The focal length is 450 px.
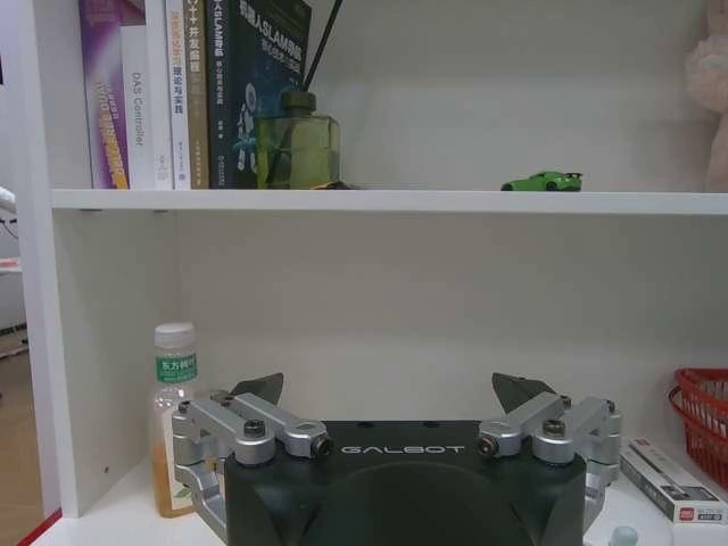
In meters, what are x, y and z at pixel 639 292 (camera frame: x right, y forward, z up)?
(0.388, 0.629, -0.019)

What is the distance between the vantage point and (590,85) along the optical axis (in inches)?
23.48

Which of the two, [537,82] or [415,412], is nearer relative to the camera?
[537,82]

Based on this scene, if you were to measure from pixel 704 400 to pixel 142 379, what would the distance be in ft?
2.343

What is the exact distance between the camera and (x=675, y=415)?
25.37 inches

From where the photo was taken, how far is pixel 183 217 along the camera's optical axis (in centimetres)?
66.8

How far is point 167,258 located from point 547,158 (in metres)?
0.557

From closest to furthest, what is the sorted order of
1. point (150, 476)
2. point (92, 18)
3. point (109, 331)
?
point (92, 18)
point (109, 331)
point (150, 476)

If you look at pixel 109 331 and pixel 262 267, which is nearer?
pixel 109 331

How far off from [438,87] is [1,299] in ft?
14.390

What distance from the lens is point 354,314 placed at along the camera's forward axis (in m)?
0.667

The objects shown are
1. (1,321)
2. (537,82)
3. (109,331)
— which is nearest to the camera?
(109,331)

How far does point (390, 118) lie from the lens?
624mm

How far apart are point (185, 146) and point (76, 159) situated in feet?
0.377

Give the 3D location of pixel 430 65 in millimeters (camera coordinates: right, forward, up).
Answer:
(89, 610, 293)

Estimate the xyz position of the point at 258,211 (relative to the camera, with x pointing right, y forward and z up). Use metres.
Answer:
(-0.157, 0.658, 0.100)

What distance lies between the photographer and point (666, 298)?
627mm

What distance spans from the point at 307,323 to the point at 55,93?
40.8 centimetres

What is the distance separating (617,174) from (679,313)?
21.7 centimetres

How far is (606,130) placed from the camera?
0.602 metres

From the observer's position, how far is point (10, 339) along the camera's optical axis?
11.986 ft

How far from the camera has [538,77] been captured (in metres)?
0.600

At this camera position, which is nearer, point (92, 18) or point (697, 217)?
point (92, 18)
